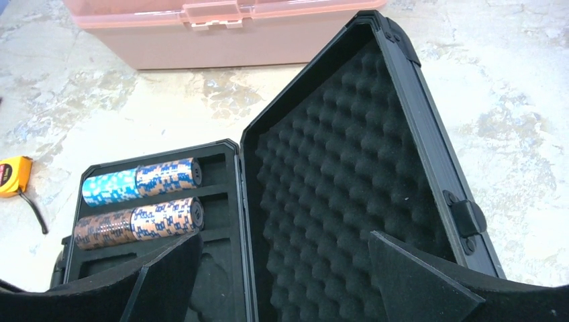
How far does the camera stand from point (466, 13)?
17.94 inches

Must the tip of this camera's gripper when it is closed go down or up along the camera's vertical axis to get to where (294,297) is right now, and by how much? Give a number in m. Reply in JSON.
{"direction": "down", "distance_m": 0.084}

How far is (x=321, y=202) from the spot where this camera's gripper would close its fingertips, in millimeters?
115

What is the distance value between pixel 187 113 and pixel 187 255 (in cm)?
36.7

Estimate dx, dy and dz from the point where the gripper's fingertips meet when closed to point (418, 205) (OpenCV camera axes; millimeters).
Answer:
(82, -11, 34)

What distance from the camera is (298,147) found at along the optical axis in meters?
0.294

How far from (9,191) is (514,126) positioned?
70.7cm

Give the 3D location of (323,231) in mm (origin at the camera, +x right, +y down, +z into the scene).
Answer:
(29, 57, 249)

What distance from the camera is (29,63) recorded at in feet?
1.807

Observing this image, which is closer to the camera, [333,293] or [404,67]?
[404,67]

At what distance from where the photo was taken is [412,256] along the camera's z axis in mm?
100

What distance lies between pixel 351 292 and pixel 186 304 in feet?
0.437

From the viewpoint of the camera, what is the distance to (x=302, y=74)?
0.266 meters

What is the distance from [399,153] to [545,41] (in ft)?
1.332

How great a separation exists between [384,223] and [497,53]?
1.248ft

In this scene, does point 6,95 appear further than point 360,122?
Yes

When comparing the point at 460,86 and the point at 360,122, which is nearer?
the point at 360,122

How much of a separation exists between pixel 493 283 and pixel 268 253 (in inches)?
9.76

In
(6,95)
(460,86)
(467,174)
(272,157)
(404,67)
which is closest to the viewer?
(404,67)

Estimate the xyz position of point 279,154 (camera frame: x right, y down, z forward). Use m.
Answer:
(-0.011, -0.011, 0.317)

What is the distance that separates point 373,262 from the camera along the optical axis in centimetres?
14.0

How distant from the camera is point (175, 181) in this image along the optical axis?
1.099 feet

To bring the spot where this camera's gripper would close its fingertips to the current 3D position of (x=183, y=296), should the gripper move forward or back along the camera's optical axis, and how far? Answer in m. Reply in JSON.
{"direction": "back", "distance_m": 0.028}

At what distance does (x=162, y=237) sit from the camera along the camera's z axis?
321 millimetres

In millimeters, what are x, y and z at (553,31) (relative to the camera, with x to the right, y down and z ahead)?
(386, -195, 421)

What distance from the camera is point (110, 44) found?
43.4cm

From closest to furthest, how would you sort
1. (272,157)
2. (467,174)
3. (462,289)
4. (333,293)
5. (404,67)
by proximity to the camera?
(462,289)
(404,67)
(333,293)
(272,157)
(467,174)
